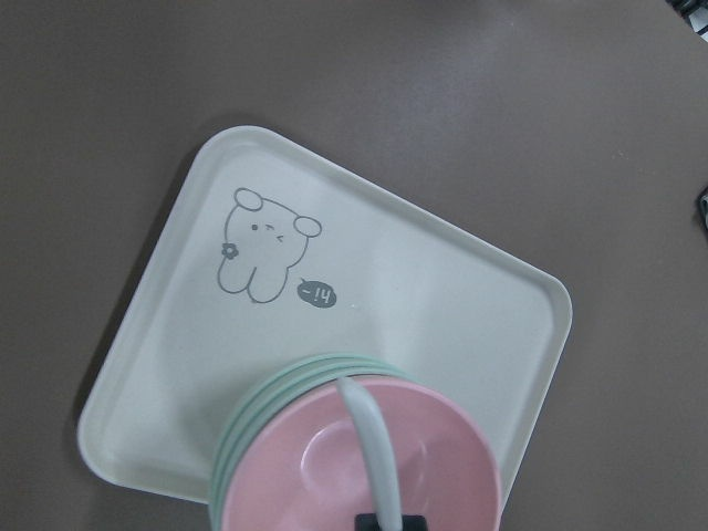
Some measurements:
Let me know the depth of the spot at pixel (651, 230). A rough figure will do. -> 0.44 m.
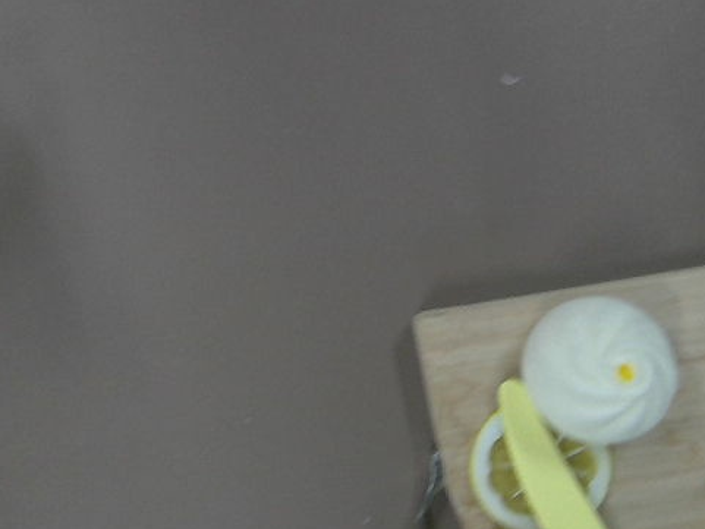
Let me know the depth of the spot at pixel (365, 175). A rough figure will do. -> 0.31 m.
